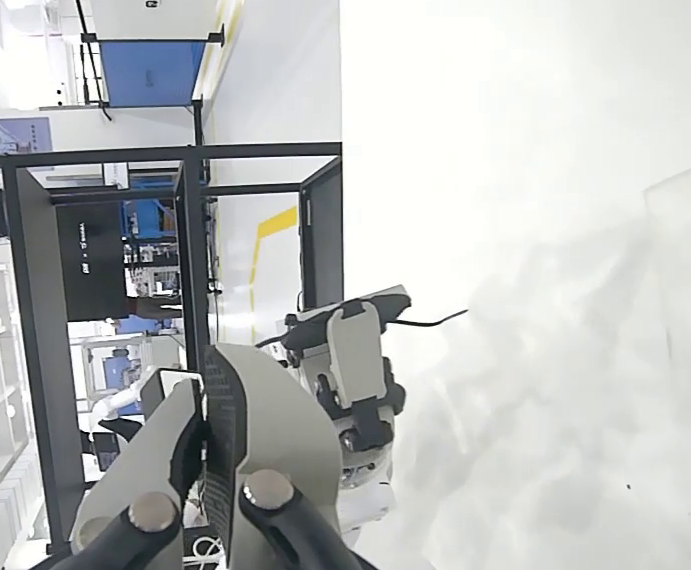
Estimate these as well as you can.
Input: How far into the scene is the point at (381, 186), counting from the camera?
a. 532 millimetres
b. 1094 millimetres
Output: a. 532 millimetres
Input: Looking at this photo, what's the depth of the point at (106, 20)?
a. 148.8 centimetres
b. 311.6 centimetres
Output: b. 311.6 centimetres
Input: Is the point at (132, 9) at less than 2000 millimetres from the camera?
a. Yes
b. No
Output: b. No
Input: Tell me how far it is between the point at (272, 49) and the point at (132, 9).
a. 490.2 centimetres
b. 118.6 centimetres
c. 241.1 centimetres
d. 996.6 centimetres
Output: b. 118.6 centimetres
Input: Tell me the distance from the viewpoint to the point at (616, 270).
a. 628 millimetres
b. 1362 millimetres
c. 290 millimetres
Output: c. 290 millimetres
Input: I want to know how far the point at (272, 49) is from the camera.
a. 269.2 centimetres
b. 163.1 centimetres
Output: a. 269.2 centimetres
